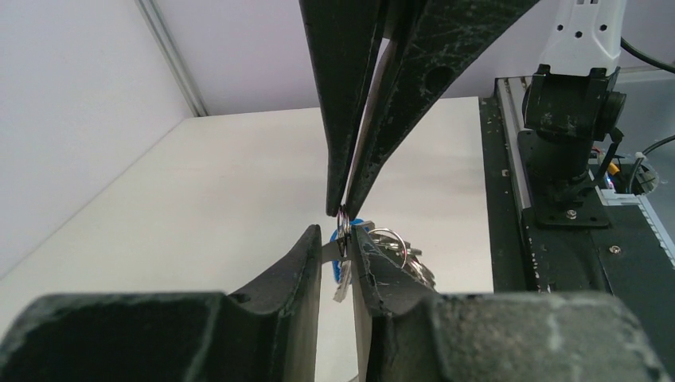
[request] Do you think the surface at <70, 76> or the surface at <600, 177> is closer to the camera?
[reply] The surface at <600, 177>
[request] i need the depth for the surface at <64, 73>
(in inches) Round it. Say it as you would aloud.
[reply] Twenty-four inches
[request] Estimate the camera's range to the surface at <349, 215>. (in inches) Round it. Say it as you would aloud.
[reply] Six inches
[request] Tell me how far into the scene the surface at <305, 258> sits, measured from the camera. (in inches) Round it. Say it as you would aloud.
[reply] Four inches
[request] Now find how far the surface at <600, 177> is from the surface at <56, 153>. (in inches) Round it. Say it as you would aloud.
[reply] Thirty-two inches
